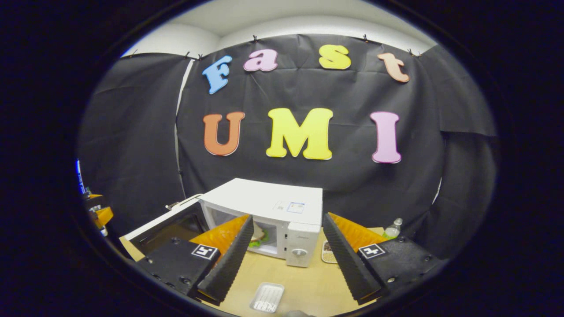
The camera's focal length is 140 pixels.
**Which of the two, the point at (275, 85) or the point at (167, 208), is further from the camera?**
the point at (275, 85)

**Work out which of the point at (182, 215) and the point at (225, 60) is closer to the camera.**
the point at (182, 215)

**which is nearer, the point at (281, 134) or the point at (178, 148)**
the point at (281, 134)

